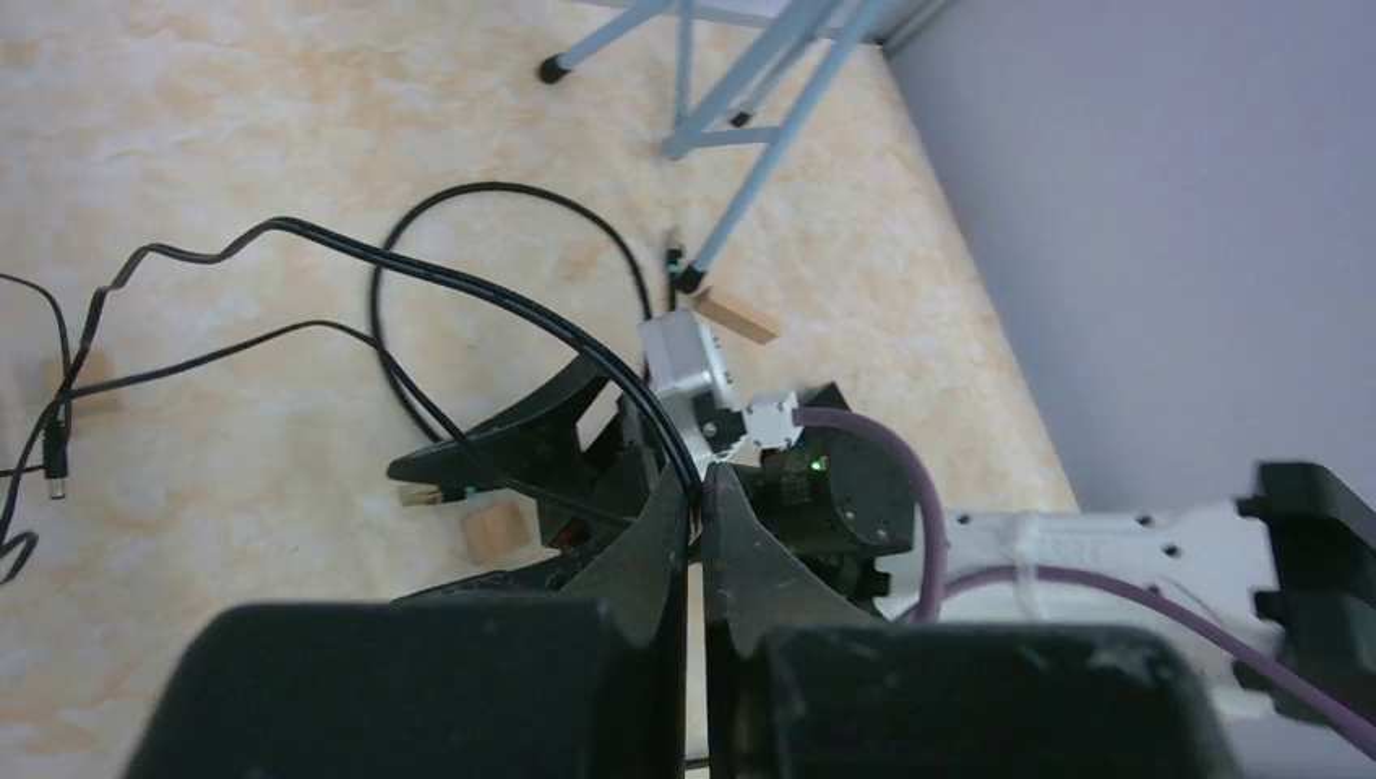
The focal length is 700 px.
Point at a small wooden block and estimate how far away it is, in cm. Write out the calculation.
Position in the image: (494, 528)
Edges: (468, 543), (525, 522)
Size in the image = √((525 − 468)² + (543 − 522)²) = 61 px
Physical size ≈ 3.7 cm
Distance from the camera = focal length × physical size / size in the image = 700 × 3.7 / 61 = 42.5 cm
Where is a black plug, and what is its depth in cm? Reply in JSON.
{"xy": [54, 430], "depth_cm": 33.1}
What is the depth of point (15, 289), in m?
0.357
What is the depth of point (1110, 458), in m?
0.862
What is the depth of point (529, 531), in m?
0.443
